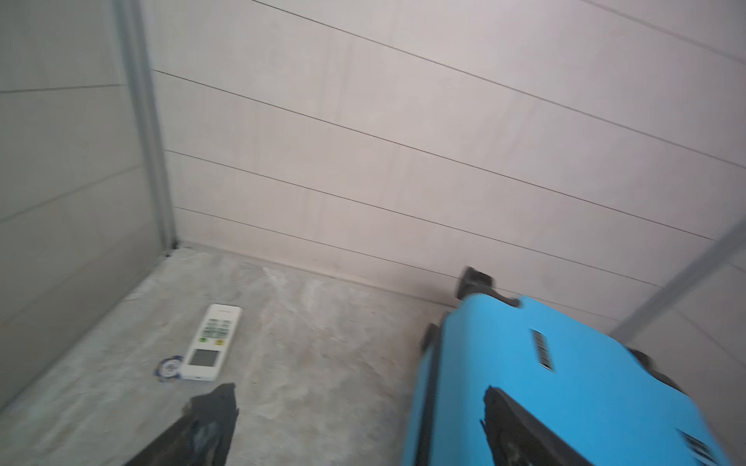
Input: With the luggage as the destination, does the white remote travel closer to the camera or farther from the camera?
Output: Closer.
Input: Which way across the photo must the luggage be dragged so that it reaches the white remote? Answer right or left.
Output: Left.
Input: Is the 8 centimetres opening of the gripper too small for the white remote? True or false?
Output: False.
